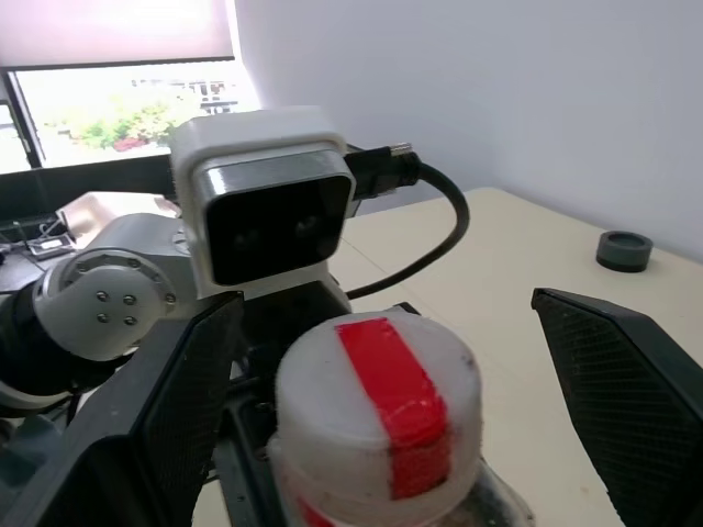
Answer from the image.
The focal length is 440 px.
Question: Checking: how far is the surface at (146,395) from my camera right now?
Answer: 6.2 centimetres.

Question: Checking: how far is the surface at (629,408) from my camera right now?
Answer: 6.9 centimetres.

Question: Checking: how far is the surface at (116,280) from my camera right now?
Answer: 20.2 centimetres.

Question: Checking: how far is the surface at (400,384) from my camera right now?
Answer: 8.1 centimetres.

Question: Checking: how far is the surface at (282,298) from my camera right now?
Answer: 15.1 centimetres.

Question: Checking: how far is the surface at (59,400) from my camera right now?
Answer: 24.8 centimetres.

